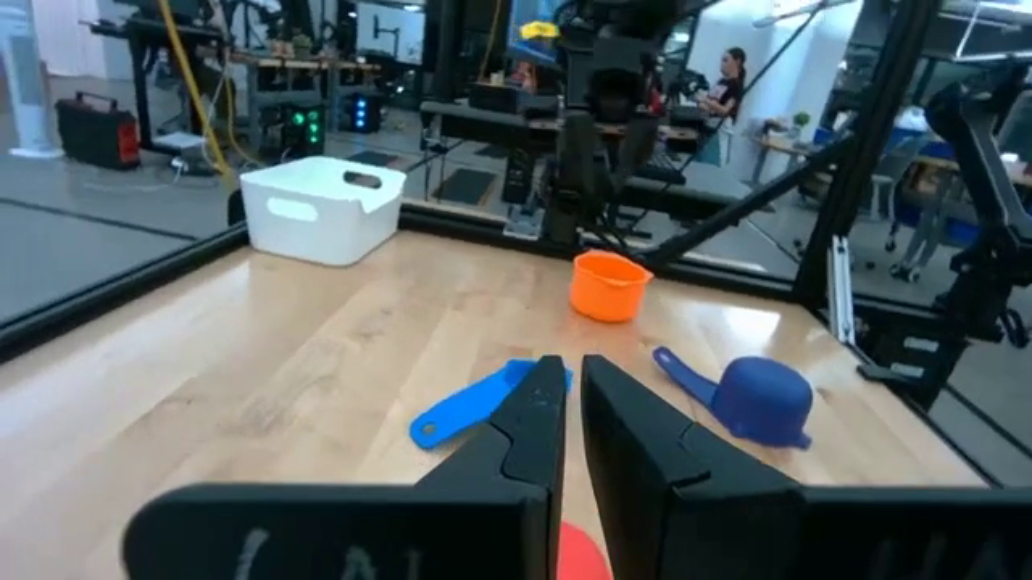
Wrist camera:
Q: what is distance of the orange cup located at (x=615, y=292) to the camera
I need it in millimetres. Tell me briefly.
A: Maybe 563 millimetres.
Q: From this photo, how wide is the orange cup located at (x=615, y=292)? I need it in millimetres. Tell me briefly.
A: Looks like 80 millimetres.
